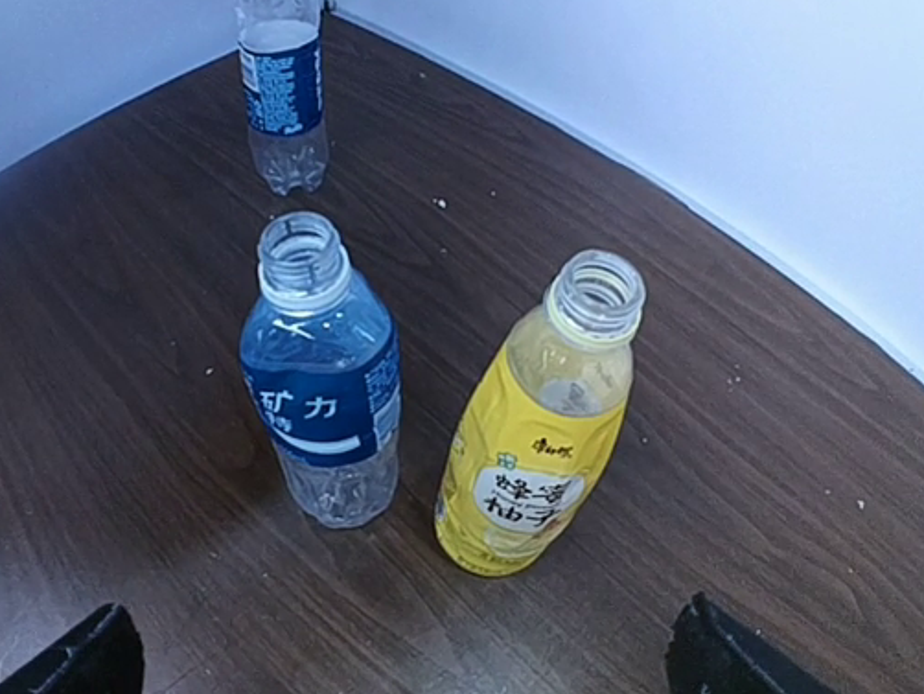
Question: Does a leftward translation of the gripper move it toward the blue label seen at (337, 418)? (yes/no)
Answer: Yes.

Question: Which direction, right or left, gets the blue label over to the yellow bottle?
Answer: right

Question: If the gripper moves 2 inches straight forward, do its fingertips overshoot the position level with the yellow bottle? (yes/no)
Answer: No.

